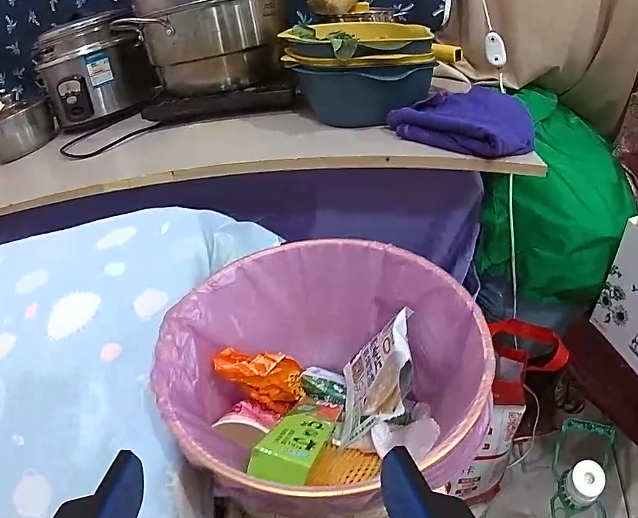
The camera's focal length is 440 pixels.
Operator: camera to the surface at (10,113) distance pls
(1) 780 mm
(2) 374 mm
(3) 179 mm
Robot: (1) 780 mm
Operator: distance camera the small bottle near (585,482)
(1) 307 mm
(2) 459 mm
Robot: (2) 459 mm
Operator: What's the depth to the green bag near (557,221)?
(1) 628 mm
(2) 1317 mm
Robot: (1) 628 mm
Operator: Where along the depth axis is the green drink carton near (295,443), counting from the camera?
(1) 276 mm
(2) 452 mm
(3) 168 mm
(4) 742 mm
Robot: (1) 276 mm
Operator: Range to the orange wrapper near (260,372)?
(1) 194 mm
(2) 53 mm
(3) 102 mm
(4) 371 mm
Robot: (4) 371 mm
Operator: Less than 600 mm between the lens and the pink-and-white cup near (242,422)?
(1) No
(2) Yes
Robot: (2) Yes
